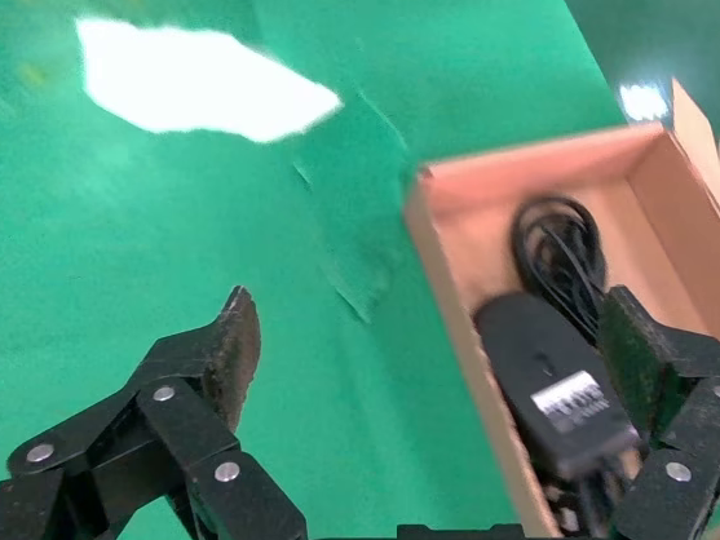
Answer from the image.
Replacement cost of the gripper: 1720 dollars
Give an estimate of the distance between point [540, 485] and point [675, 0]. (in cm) 134.0 centimetres
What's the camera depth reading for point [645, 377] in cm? 11.8 centimetres
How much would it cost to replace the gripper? 1720 dollars
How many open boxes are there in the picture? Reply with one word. One
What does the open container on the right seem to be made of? Cardboard
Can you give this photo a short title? Gripper Reaching Over a Green Surface
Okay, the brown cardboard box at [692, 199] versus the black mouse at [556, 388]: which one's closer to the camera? the black mouse
